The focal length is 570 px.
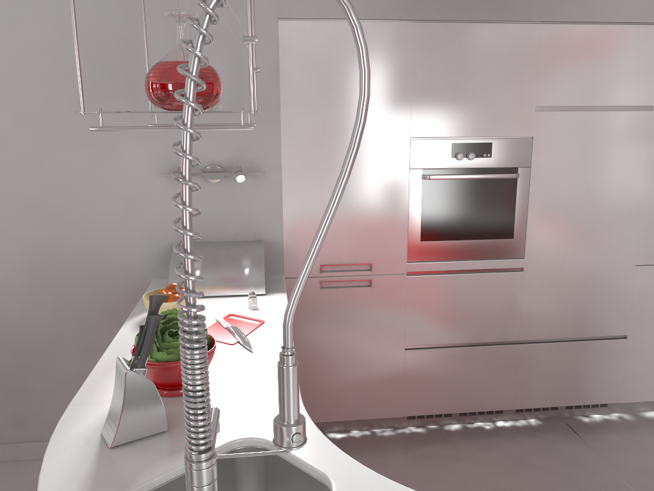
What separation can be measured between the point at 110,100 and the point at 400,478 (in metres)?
2.12

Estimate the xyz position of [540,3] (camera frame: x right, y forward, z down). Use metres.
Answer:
(0.97, 2.57, -1.10)

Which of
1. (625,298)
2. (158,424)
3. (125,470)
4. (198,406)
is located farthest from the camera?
(625,298)

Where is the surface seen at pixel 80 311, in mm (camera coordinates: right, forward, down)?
(-1148, 2641, 308)

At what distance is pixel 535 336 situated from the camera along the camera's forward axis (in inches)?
115

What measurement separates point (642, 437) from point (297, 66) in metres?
2.52

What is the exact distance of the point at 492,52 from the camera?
2593 millimetres

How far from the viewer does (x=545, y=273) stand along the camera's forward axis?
2.86 metres

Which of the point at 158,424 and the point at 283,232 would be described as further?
the point at 283,232

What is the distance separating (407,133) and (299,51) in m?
0.61

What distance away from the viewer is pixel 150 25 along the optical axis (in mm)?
2410

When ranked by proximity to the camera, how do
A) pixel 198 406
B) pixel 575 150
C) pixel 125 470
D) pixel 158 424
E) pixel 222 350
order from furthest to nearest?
1. pixel 575 150
2. pixel 222 350
3. pixel 158 424
4. pixel 125 470
5. pixel 198 406

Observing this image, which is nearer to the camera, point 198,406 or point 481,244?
point 198,406

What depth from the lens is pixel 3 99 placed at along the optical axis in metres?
2.41

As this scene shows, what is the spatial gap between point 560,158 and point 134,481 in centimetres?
237

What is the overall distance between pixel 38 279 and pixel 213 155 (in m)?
0.99

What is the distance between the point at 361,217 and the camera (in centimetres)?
269

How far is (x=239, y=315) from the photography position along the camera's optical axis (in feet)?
7.02

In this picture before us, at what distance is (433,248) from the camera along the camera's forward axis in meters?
2.77

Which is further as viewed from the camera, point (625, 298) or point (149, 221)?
point (625, 298)

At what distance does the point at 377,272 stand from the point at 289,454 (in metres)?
1.57

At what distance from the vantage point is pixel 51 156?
248 cm

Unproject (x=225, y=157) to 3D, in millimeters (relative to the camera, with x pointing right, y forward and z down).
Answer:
(-461, 2562, -397)
